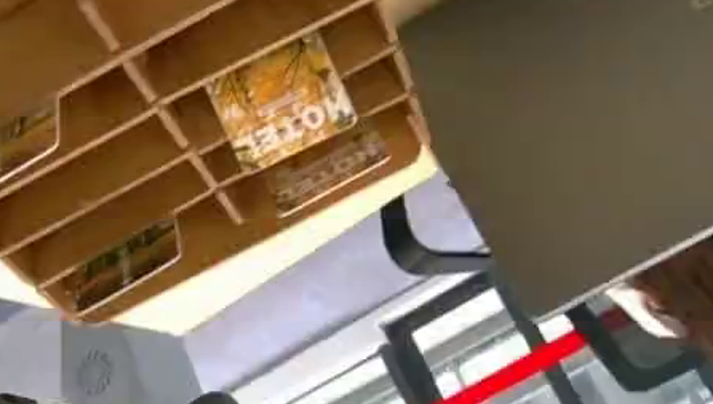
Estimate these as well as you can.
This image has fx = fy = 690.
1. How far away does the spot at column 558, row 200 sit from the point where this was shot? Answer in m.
0.333
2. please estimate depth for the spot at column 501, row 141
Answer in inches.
14.6
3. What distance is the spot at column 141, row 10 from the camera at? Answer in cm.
27.3
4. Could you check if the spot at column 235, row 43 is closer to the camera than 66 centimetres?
Yes.
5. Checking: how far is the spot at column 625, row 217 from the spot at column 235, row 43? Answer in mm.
184
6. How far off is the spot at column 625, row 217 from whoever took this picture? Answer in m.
0.312
